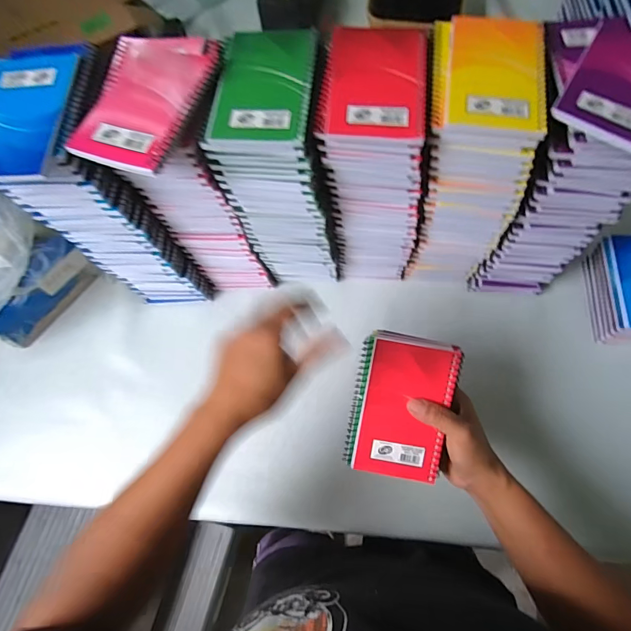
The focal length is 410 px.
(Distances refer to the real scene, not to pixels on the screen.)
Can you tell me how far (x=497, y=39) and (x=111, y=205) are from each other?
1.268ft

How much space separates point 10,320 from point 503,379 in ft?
2.159

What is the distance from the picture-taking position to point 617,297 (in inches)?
19.18

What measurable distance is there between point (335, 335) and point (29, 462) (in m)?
0.448

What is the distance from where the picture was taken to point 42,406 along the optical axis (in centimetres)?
55.5

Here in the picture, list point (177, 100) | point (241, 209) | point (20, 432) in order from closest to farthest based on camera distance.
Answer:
point (177, 100) → point (241, 209) → point (20, 432)

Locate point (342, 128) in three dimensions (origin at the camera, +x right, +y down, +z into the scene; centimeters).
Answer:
(2.4, -15.4, 35.3)

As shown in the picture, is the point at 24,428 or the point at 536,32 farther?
the point at 24,428

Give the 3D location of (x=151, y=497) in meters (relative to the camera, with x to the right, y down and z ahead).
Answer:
(-0.125, 0.141, 0.311)

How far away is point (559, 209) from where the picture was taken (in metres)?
0.416

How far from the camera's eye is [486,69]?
36.2cm

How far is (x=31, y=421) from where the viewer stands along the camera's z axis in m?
0.546

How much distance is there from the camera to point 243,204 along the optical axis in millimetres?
427

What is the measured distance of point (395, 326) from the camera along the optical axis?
0.555m

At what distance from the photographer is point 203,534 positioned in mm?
1051

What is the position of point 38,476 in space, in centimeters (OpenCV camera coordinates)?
(-34.2, 20.3, 51.6)

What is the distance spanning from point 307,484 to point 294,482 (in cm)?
1.6

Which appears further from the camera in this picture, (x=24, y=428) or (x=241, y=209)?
(x=24, y=428)

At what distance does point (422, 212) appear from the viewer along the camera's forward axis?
17.16 inches

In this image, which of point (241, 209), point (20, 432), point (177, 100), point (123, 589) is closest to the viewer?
point (123, 589)

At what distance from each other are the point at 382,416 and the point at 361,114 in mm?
267

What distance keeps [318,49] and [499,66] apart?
16.1 centimetres

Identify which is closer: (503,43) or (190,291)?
(503,43)
